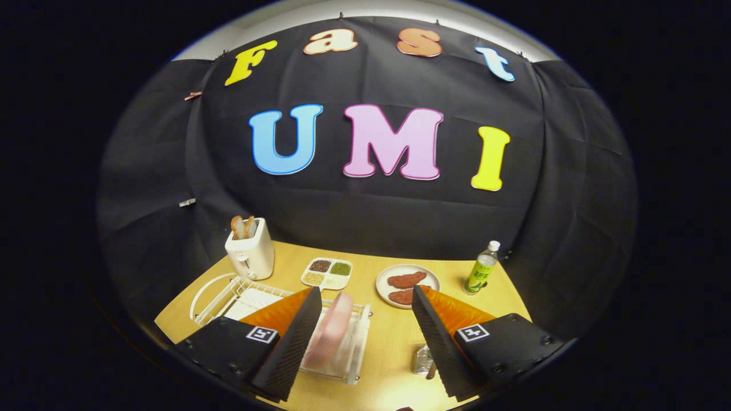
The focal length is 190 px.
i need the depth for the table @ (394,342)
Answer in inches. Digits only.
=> 13.5
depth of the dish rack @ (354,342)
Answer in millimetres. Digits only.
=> 317
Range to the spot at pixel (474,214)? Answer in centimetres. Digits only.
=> 69.5
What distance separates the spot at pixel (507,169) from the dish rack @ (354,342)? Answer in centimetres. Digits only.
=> 87.0
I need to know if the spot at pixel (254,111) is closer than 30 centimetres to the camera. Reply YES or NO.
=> NO
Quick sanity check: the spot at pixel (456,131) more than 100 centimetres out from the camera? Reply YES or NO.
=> NO
